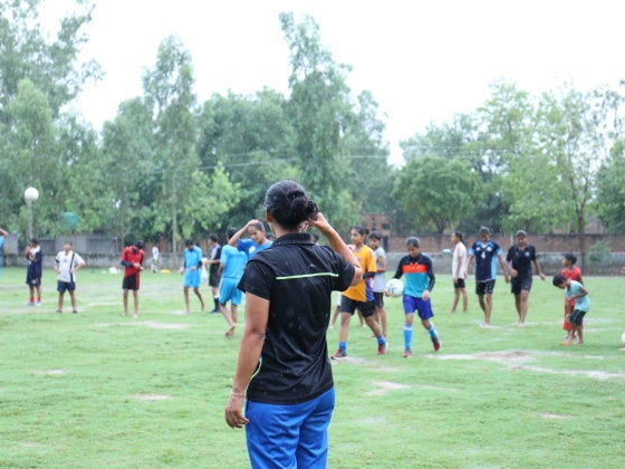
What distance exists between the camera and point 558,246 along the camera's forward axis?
156 ft

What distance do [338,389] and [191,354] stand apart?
357 cm

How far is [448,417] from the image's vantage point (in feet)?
25.2

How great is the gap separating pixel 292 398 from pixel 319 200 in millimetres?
47044

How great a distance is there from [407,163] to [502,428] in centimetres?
5565

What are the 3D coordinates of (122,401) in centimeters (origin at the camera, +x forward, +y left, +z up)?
(832, 200, -176)

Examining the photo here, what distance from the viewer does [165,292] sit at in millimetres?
27231

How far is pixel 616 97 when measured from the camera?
4281cm

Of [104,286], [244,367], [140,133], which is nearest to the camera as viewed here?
[244,367]

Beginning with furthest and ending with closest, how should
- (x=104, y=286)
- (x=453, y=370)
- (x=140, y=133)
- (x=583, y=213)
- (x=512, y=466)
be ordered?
1. (x=140, y=133)
2. (x=583, y=213)
3. (x=104, y=286)
4. (x=453, y=370)
5. (x=512, y=466)

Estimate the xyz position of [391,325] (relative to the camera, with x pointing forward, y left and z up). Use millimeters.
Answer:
(16734, -1657, -1916)

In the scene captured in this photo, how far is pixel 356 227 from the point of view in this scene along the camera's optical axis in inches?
484

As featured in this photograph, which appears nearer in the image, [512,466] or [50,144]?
[512,466]

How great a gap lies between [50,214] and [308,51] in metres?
20.0

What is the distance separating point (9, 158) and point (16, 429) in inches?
1770

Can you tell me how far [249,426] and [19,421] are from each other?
4.51 metres

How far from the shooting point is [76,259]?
18285 millimetres

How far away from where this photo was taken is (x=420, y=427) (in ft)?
23.8

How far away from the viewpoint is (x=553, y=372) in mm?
10406

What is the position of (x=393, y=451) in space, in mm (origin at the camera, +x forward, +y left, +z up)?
(6387, -650, -1745)

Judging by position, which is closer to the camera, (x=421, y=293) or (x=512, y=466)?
(x=512, y=466)

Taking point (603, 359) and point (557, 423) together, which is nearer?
point (557, 423)

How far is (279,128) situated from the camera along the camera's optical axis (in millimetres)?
61590
